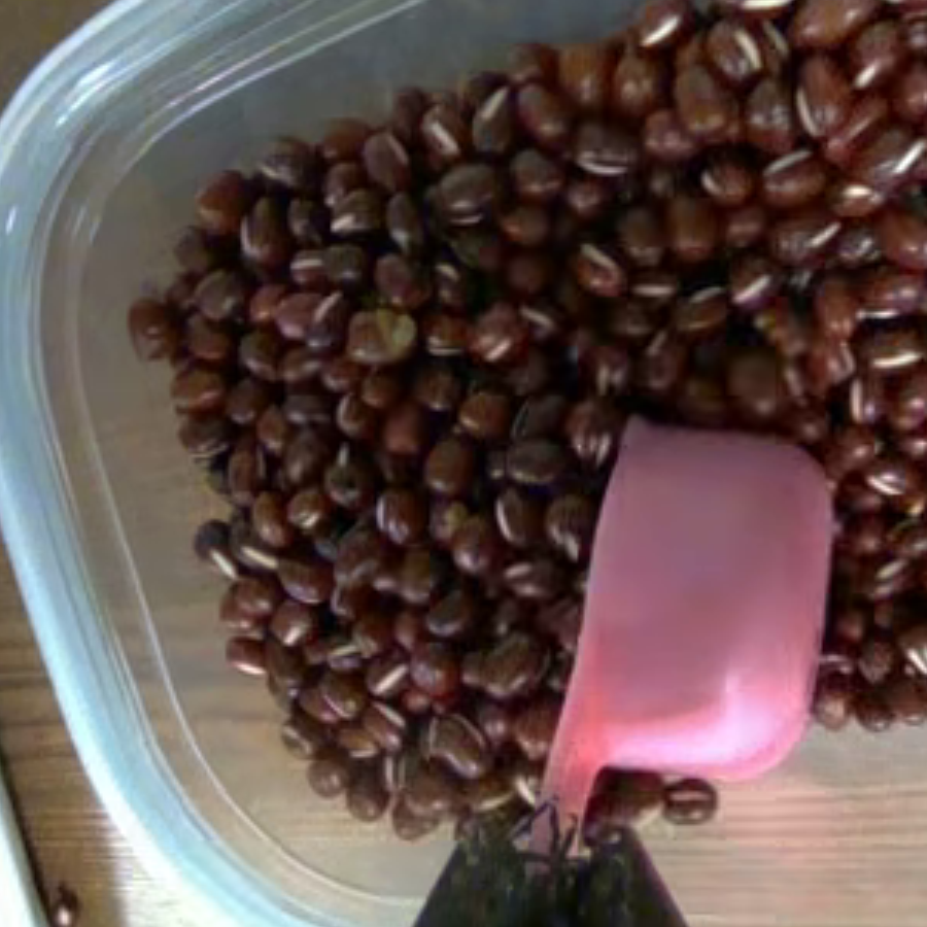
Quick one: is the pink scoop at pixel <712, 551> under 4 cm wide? yes
